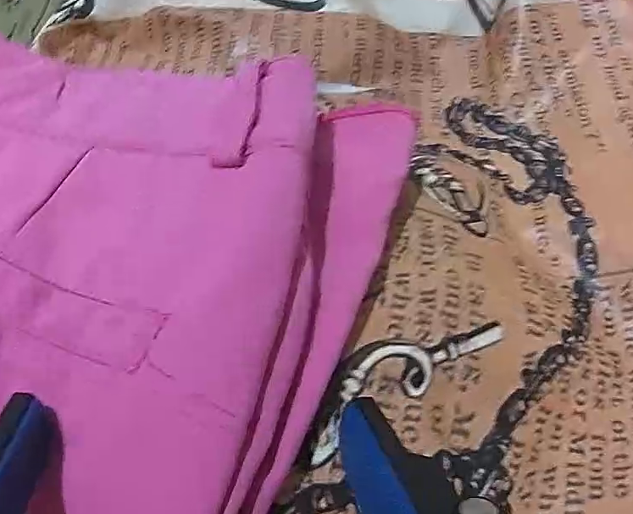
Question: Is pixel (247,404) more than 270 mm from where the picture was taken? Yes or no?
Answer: No.

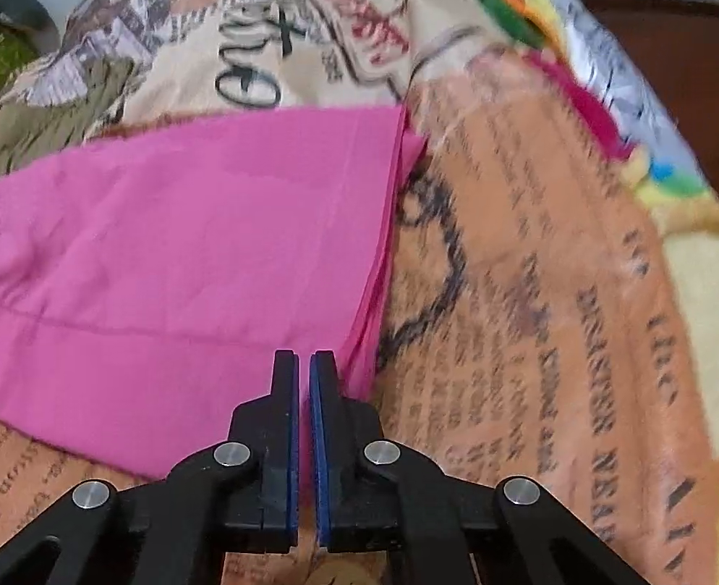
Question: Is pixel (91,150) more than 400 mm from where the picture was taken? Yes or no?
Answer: No.

